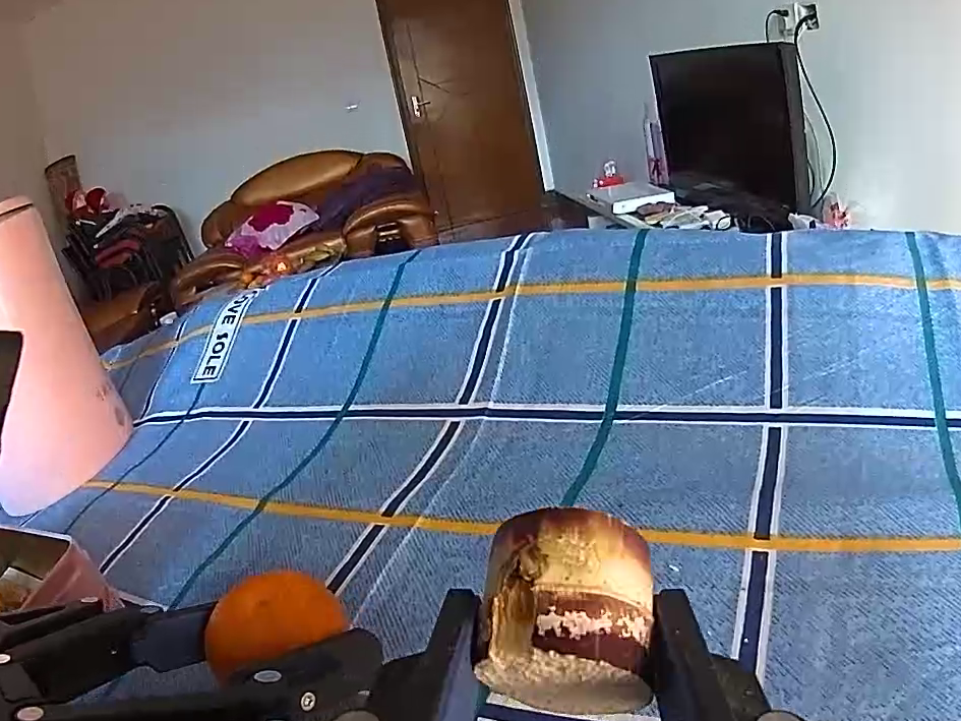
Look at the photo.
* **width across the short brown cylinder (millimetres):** 30
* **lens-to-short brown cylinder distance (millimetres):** 102
